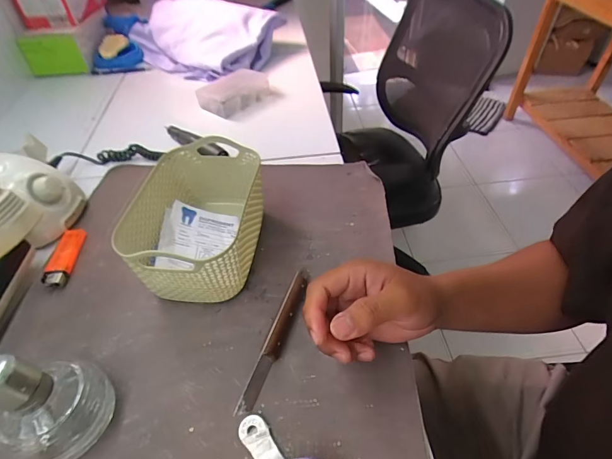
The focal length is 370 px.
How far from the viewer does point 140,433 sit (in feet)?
0.957

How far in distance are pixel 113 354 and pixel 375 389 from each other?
24.1 centimetres

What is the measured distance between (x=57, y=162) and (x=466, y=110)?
77.8 centimetres

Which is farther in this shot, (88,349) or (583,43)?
(583,43)

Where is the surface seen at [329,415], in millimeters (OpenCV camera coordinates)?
(19, 150, 295)

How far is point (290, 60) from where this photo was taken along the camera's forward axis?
0.822 metres

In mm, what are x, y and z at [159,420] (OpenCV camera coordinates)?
(-120, 156, 297)

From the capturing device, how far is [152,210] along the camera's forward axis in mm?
393

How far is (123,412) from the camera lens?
303mm

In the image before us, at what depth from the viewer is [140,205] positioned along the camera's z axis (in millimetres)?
372

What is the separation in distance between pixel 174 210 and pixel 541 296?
0.391 meters

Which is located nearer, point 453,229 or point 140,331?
point 140,331

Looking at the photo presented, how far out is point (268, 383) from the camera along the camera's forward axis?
31.4 cm

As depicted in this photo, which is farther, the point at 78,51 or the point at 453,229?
the point at 453,229

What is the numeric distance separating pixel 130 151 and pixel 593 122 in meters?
1.902

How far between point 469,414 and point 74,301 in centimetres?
48.7

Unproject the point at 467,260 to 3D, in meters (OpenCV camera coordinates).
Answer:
(0.610, 0.115, 1.379)

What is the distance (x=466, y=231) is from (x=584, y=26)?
140.9cm

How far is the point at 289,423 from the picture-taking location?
0.293 m

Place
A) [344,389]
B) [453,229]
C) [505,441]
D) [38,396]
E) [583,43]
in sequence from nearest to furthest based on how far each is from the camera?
[38,396], [344,389], [505,441], [453,229], [583,43]

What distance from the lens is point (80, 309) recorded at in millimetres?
375

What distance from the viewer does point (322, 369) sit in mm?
320

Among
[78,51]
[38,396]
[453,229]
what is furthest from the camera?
[453,229]
